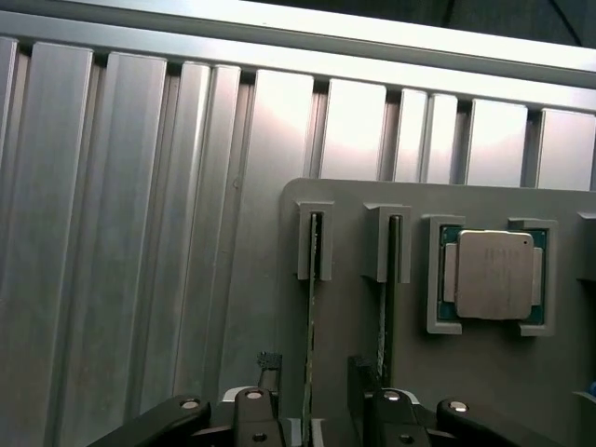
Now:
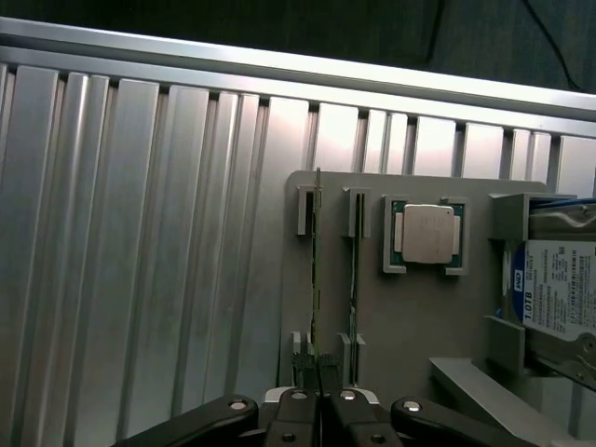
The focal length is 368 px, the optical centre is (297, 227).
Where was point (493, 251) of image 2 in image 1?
[585, 299]
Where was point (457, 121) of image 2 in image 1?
[530, 106]
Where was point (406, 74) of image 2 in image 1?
[456, 38]
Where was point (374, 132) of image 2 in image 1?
[410, 122]
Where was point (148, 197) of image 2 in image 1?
[76, 218]
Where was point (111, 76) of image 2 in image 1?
[20, 38]
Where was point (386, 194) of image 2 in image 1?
[430, 214]
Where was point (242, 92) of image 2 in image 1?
[216, 63]
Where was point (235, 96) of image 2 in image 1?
[205, 68]
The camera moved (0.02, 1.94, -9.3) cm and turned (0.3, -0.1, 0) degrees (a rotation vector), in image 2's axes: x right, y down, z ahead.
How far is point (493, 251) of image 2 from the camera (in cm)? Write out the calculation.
Match in image 1: (585, 299)
Lens distortion: small
Without the rotation = (585, 299) rotated by (-0.3, 0.1, 0) degrees = (586, 301)
Disparity in x = 586 - 493 = 93 px
Pixels from centre = 586 - 297 = 289 px
Depth = (focal length × move right - pixels from centre × move ahead) / disparity = (368 × 0.02 - 289 × (-9.3)) / 93 = (7.36 - (-2687.7)) / 93 = 2695.06 / 93 = 29.0 cm
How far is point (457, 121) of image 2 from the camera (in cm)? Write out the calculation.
Match in image 1: (530, 106)
Lens distortion: small
Without the rotation = (530, 106) rotated by (-0.3, 0.1, 0) degrees = (531, 108)
Disparity in x = 531 - 457 = 74 px
Pixels from centre = 531 - 297 = 234 px
Depth = (focal length × move right - pixels from centre × move ahead) / disparity = (368 × 0.02 - 234 × (-9.3)) / 74 = (7.36 - (-2176.2)) / 74 = 2183.56 / 74 = 29.5 cm
